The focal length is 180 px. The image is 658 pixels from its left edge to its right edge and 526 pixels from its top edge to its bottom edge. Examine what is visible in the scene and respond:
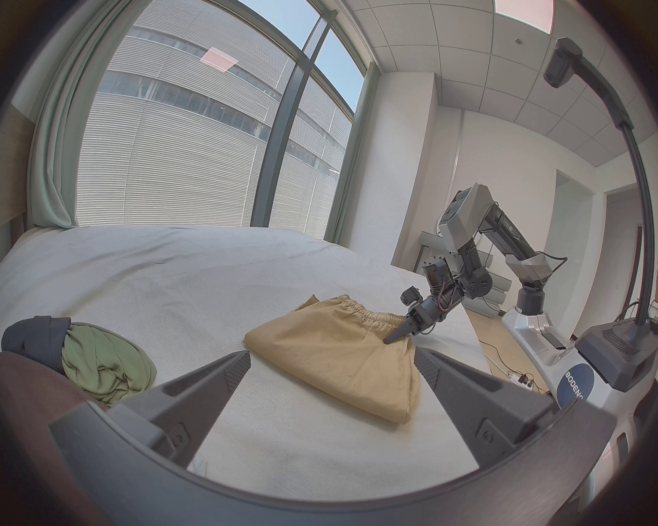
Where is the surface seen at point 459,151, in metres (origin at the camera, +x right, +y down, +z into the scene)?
(1.948, -1.681, 2.001)

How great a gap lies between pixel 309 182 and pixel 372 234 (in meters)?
0.946

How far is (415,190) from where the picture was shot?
6.525 ft

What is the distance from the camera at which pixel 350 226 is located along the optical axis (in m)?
2.186

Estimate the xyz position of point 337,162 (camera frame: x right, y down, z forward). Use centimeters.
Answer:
(10.4, -127.7, 207.0)

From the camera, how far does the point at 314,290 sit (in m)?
0.511

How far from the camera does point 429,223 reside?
236.0 centimetres

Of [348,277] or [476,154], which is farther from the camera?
[476,154]

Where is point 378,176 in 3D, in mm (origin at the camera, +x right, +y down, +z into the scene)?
(594, -1036, 1956)

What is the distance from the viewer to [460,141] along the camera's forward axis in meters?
1.960

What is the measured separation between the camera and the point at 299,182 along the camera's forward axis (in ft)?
5.507

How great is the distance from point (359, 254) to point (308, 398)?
111.0 cm

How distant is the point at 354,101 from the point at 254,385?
2.880 metres

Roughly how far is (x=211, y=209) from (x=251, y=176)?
42.6cm

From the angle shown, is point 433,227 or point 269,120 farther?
point 433,227

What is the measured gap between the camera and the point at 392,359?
0.838 ft

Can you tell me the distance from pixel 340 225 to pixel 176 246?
181.4 cm

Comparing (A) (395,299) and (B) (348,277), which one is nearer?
(A) (395,299)

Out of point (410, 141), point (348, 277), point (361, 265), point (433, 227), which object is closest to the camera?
point (348, 277)

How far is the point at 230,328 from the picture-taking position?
0.272 metres

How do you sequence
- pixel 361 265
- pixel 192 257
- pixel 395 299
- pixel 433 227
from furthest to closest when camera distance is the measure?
pixel 433 227 > pixel 361 265 > pixel 395 299 > pixel 192 257

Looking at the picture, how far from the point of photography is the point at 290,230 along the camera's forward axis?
1.572 metres

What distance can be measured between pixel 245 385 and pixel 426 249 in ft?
8.703
